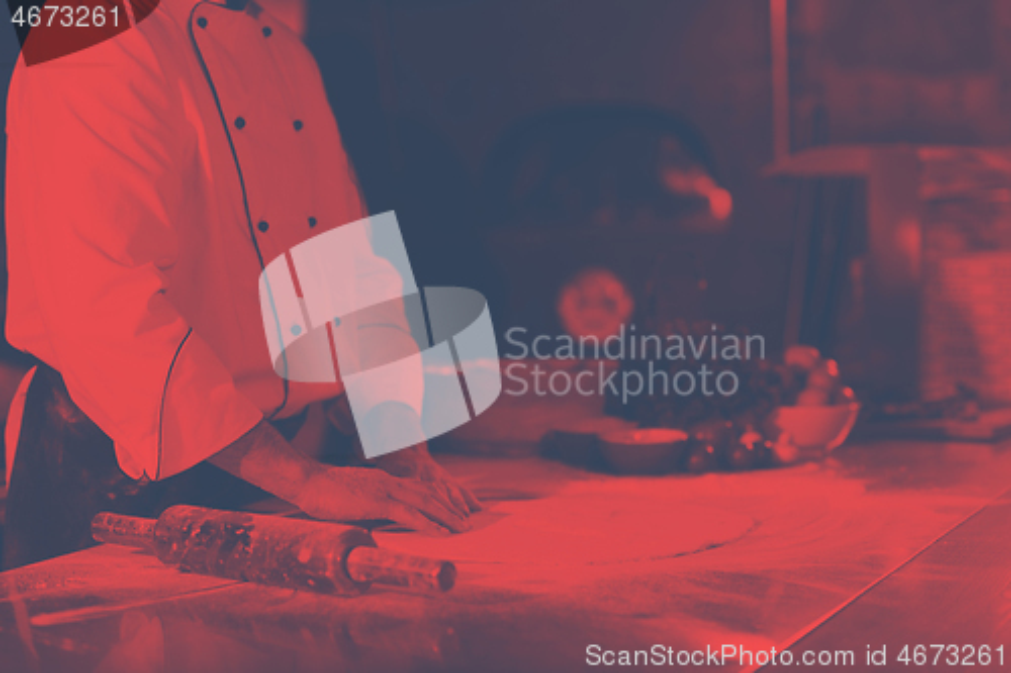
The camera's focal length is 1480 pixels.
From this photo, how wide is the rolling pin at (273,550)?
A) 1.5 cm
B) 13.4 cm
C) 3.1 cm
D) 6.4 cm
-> D
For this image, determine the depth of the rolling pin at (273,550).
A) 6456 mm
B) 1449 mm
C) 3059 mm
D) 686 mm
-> B
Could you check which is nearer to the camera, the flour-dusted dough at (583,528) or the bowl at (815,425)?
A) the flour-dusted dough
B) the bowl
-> A
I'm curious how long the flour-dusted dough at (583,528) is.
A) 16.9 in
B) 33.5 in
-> A
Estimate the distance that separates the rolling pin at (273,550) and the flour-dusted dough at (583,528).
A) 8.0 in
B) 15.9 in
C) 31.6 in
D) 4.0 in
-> B
